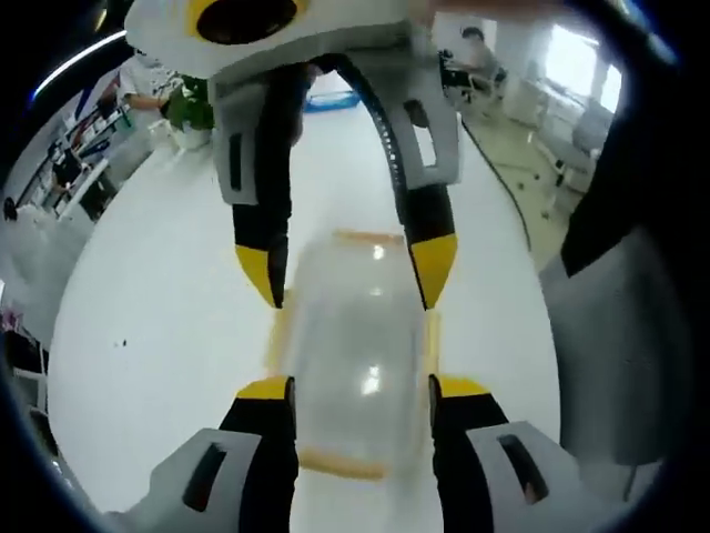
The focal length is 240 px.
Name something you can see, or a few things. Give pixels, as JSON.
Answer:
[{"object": "white table", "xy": [156, 332]}, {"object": "clear food container", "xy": [353, 353]}]

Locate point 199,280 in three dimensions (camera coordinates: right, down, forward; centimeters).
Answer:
(-21.8, 1.8, 26.1)

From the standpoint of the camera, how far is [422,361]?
205 mm

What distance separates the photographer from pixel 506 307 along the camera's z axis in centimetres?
22.9

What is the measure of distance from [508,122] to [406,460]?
3603 mm

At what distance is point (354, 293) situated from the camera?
247 mm

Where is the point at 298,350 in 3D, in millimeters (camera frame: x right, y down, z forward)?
(-61, 81, 215)

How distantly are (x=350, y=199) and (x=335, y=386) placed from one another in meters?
0.245

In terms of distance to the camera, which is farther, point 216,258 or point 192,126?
point 192,126

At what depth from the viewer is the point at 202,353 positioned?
0.684ft

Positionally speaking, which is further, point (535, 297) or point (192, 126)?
point (192, 126)

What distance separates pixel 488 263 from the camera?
260 mm

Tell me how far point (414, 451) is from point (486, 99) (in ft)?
11.862

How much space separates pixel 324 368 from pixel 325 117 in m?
0.581

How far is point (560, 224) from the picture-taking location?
4.244ft

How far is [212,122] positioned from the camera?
0.422m

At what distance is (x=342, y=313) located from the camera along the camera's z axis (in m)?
0.235

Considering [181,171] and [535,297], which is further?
[181,171]
